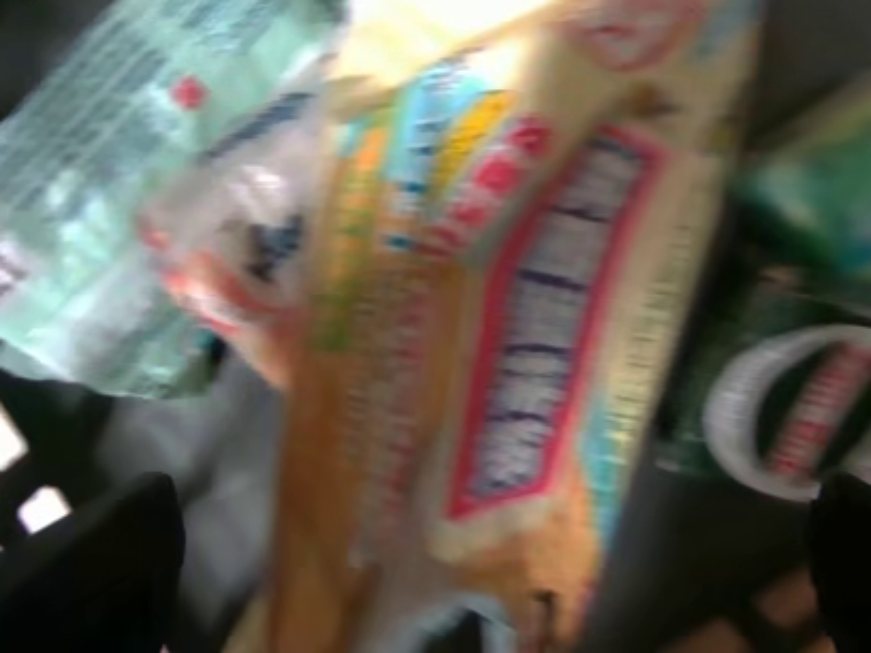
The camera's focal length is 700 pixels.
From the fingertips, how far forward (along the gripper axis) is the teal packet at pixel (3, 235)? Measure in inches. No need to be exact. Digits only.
2
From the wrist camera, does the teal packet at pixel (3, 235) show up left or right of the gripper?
left
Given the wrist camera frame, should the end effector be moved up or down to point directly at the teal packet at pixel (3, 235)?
up
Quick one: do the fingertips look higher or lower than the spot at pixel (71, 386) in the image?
lower
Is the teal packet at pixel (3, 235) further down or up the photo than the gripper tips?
up
